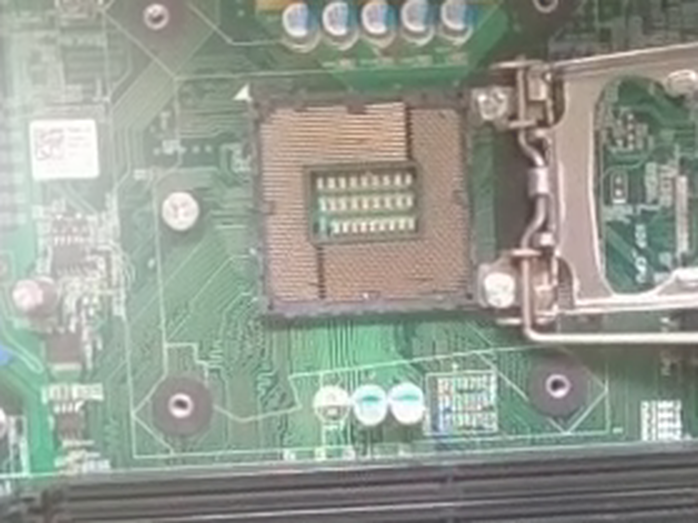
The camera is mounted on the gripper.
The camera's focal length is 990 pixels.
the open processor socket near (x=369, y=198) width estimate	4 cm
